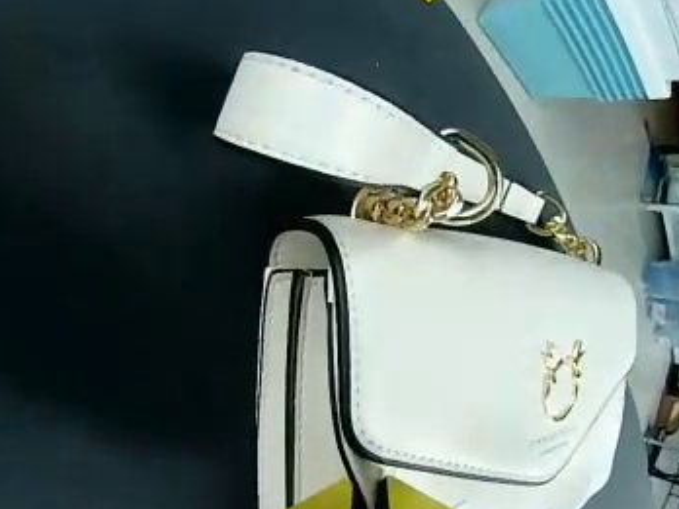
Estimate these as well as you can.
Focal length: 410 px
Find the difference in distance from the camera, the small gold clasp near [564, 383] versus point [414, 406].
About 3.1 cm.
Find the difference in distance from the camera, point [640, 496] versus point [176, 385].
About 41.8 cm.
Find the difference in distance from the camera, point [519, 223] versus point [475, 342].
About 9.7 cm.
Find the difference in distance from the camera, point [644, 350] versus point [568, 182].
About 96.6 cm.
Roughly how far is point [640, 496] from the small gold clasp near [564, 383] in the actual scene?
About 76.2 cm.
